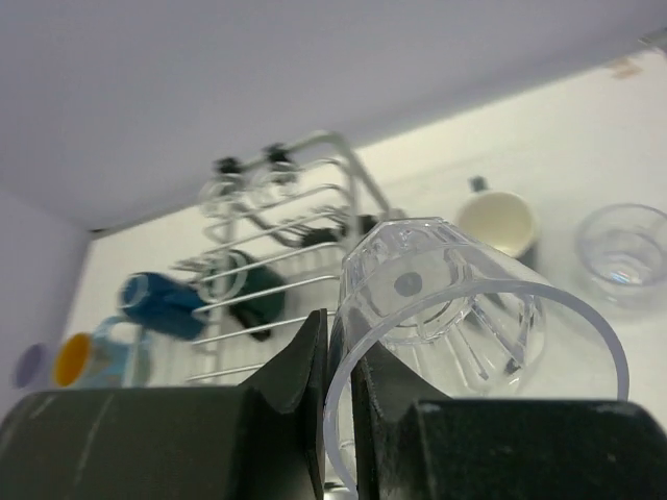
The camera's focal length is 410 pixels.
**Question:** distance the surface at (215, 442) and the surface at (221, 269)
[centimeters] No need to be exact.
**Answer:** 40 centimeters

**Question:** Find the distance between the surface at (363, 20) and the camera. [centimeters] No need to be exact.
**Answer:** 53 centimeters

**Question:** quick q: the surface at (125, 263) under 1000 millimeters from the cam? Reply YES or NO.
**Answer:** YES

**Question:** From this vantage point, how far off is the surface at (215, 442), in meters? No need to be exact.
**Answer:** 0.03 meters

